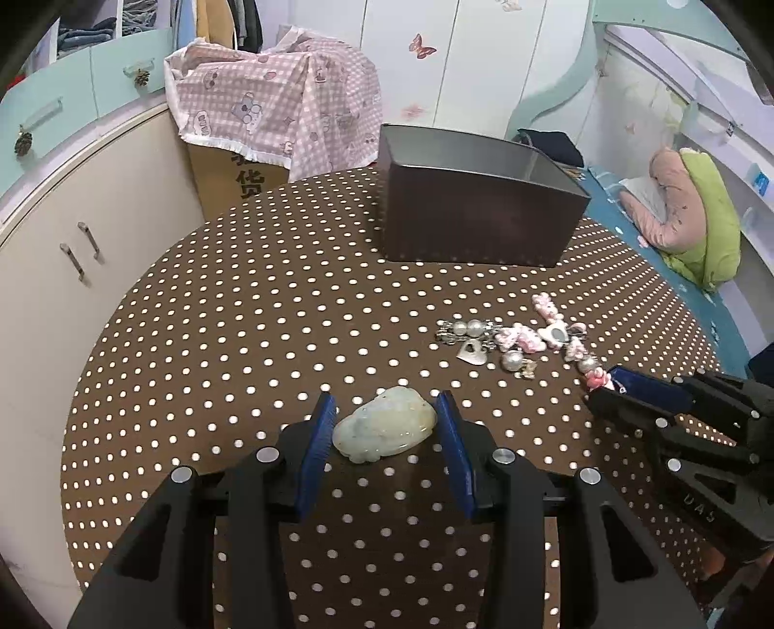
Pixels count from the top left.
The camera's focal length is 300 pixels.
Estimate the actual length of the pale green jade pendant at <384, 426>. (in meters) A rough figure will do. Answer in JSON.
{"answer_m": 0.04}

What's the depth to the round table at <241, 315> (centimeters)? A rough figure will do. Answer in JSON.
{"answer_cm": 16}

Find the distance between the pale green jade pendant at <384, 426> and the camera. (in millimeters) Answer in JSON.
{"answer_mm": 117}

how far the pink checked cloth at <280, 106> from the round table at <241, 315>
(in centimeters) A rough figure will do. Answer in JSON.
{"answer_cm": 69}

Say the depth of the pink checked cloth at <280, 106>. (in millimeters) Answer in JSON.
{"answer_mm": 557}

